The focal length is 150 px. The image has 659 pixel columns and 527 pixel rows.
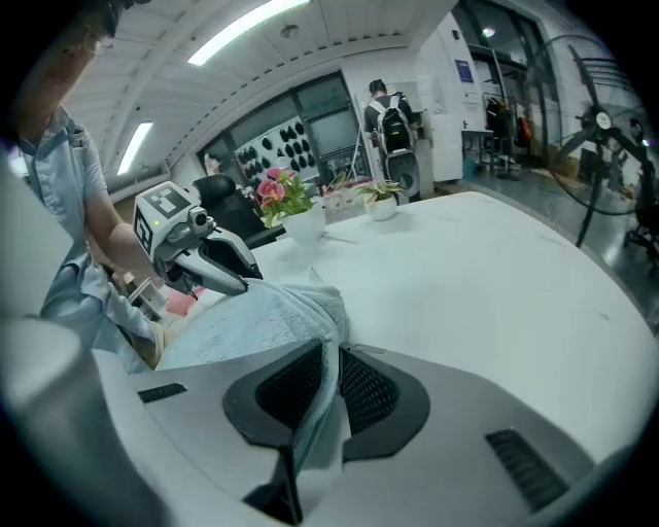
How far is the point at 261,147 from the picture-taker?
2533 mm

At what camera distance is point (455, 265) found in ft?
0.51

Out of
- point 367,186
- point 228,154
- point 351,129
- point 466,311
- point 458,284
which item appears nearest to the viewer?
point 466,311

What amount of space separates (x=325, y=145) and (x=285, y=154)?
31.84 inches

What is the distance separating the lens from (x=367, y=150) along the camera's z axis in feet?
7.47

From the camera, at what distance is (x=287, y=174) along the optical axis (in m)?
0.23

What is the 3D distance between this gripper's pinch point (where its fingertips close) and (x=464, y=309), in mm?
129

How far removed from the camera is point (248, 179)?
2.94 m

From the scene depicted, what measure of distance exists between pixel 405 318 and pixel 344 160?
3.17 meters

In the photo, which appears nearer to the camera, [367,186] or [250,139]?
[367,186]

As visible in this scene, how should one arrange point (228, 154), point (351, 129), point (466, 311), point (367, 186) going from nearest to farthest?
point (466, 311) < point (367, 186) < point (351, 129) < point (228, 154)

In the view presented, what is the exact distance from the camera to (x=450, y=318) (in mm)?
112

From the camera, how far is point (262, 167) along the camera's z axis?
277.4cm

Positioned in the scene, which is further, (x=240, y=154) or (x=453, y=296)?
(x=240, y=154)

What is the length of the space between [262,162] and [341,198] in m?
1.91

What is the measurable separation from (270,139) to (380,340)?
3663 millimetres

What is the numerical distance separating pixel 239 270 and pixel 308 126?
3307 millimetres

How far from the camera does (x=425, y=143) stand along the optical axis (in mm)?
1698

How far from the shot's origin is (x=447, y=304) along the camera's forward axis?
0.12m

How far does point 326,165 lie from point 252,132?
5.563ft

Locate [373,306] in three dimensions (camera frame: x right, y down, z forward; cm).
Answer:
(4.3, 4.0, 15.2)

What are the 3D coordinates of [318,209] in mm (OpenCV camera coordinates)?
(-24, -114, 299)

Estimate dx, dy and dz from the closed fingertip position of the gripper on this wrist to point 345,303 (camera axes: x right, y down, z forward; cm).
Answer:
(2.3, -1.4, 6.0)

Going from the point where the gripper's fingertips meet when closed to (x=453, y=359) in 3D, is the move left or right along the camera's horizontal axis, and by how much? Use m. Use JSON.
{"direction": "right", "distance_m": 0.098}

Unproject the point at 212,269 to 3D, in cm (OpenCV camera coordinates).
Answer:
(-14.7, 0.3, 16.7)

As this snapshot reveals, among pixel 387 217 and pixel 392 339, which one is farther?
pixel 387 217
